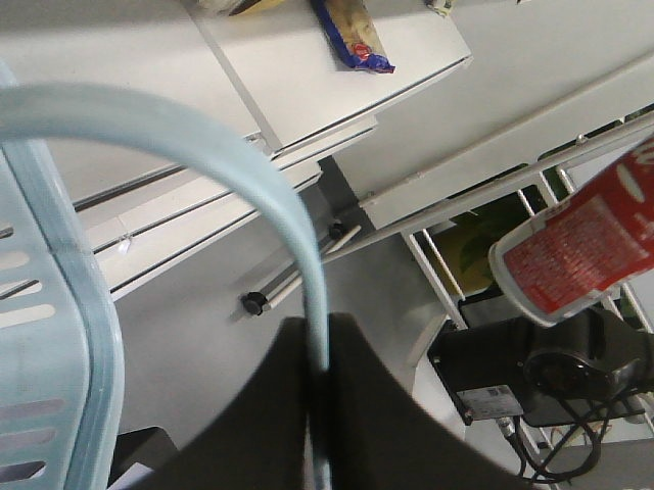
The distance from the camera to the spot at x=559, y=88 is one hundred thirty-six centimetres.
The distance from the camera to the spot at x=275, y=444 is seven centimetres.
The distance from the camera to the spot at x=491, y=325 is fifty-six centimetres.
The distance from the camera to the spot at x=84, y=287 is twenty-eight centimetres.
The distance from the camera to the spot at x=144, y=247 is one hundred centimetres.
The distance from the camera to the spot at x=33, y=204 is twenty-five centimetres.
The spot at x=211, y=306 and the spot at x=275, y=444 sit about one hundred twenty-three centimetres from each other.
